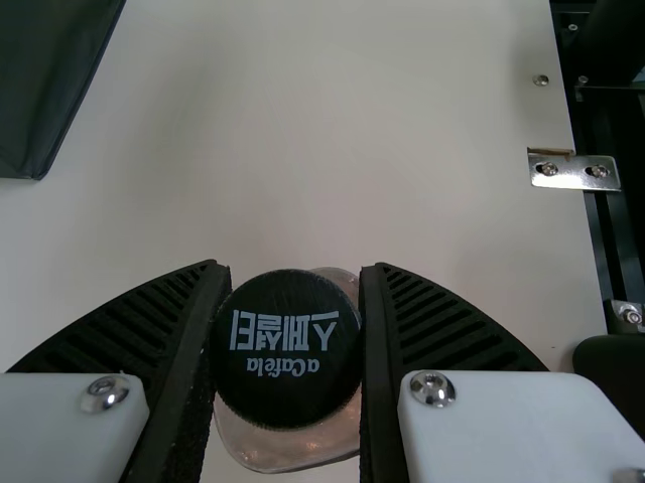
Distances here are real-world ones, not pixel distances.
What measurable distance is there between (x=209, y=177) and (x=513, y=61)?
30.3 cm

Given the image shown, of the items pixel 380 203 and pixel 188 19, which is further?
pixel 188 19

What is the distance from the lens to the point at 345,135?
0.35 m

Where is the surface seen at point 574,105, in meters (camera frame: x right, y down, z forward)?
(0.227, -0.118, 0.350)

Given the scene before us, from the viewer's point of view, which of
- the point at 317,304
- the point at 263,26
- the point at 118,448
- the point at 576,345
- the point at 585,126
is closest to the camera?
the point at 118,448

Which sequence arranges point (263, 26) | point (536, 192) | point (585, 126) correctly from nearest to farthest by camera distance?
point (536, 192), point (585, 126), point (263, 26)

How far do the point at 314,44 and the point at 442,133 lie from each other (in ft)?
0.53

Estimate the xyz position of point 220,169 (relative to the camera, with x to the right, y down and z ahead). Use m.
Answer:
(-0.088, -0.057, 0.339)

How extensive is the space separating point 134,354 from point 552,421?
3.17 inches

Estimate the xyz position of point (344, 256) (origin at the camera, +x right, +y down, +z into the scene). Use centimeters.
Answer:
(1.7, 1.6, 30.0)

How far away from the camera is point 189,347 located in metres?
0.09

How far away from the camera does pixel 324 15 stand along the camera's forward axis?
0.41 metres

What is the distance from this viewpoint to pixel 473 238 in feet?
0.98

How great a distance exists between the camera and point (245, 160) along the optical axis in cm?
34.1

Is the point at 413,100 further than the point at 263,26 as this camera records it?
No

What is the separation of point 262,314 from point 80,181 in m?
0.32

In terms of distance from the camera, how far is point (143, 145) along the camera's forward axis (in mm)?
355

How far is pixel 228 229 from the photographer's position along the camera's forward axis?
0.32m

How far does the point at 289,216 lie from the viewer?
12.45 inches

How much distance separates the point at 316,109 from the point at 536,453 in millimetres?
338

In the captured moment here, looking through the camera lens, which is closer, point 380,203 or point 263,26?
point 380,203

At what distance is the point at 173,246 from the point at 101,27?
0.27 m

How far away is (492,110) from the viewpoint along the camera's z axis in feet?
1.14
